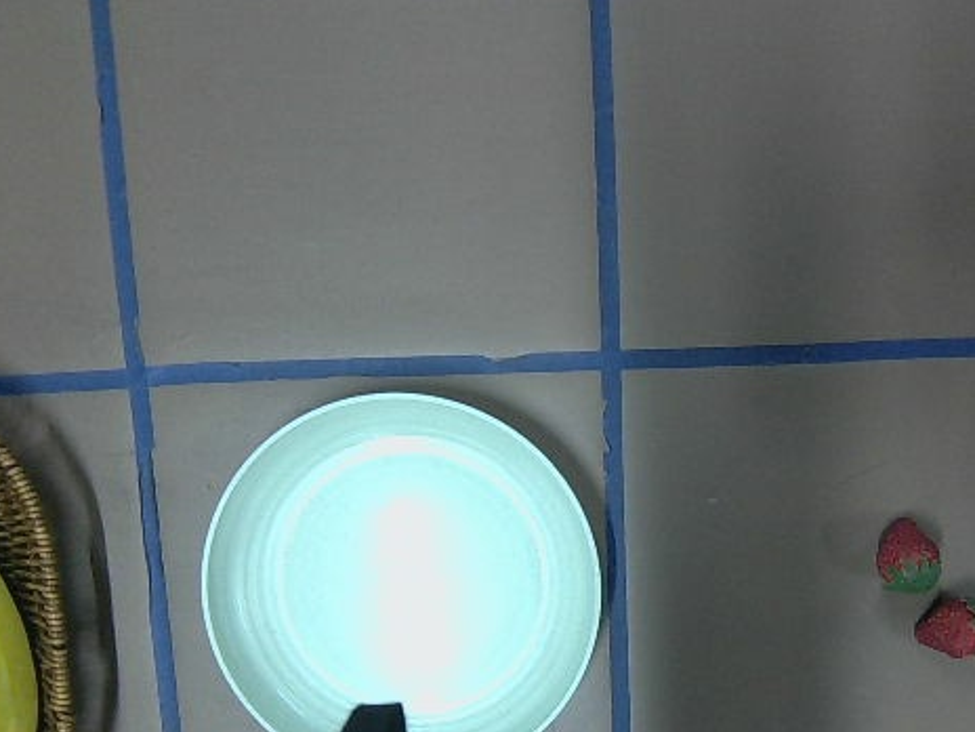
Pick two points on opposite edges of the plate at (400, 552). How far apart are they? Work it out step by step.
Real size: about 19.7 cm
Opposite edges: (207, 544), (598, 624)
Size in pixels = sqrt((598 - 207)^2 + (624 - 544)^2) = 399 px
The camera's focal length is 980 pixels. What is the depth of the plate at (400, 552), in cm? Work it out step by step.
Depth = focal length * real size / size in pixels = 980 * 19.7 / 399 = 48.4 cm
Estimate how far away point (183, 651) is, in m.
0.51
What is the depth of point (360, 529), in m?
0.50
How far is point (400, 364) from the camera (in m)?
0.49
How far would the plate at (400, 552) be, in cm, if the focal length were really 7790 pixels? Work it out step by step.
Depth = focal length * real size / size in pixels = 7790 * 19.7 / 399 = 384.6 cm
